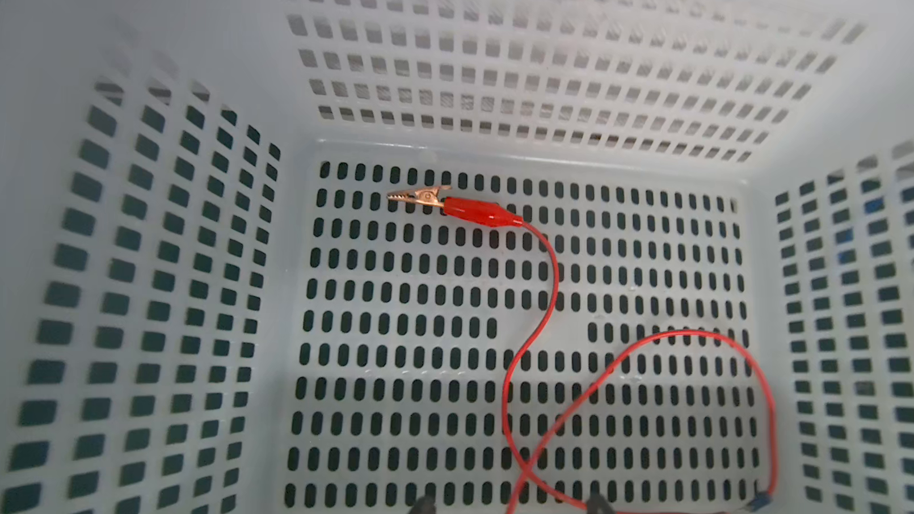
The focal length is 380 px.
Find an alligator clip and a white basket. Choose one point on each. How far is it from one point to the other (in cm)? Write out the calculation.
Alligator clip: pixel (425, 195), depth ≈ 21.6 cm
White basket: pixel (244, 337), depth ≈ 17.7 cm
Offset across the image ≈ 10.5 cm
Depth offset = 21.6 − 17.7 = 3.9 cm
Total distance = √(offset across the image² + depth offset²) = √(10.5² + 3.9²) = 11.2 cm
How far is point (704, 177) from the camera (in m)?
0.24
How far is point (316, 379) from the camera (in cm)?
19.6
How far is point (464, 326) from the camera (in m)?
0.21
